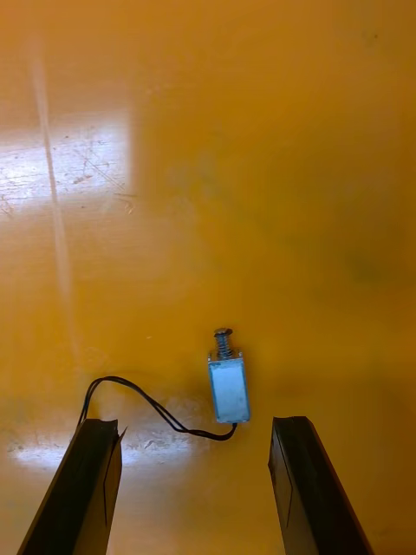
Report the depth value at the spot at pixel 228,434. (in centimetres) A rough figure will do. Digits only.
12
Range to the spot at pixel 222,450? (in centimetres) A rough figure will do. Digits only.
12
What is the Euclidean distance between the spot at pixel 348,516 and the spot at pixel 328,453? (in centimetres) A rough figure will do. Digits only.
6
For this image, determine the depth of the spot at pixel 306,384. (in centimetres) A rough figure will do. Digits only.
12
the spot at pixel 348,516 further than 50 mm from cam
Yes
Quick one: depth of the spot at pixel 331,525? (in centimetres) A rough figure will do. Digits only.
7
